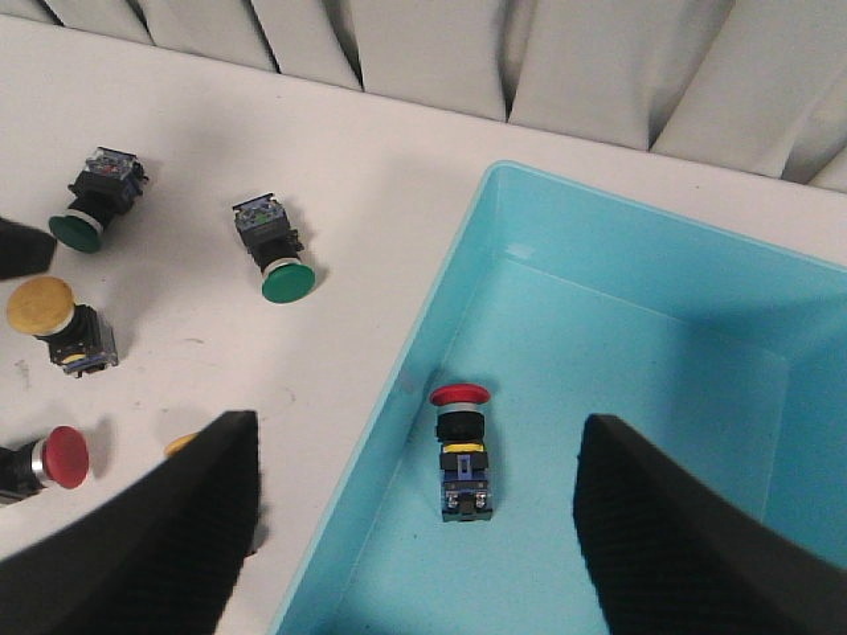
**If the arm was aimed at the yellow button at pixel [40, 304] but stopped at the green button at pixel [286, 283], on which side of its target did it miss, left or right?**
right

**Dragging a cursor across the photo from the right edge to the left edge, which would it pass first, the green button at pixel [286, 283] or the yellow button at pixel [40, 304]?**
the green button

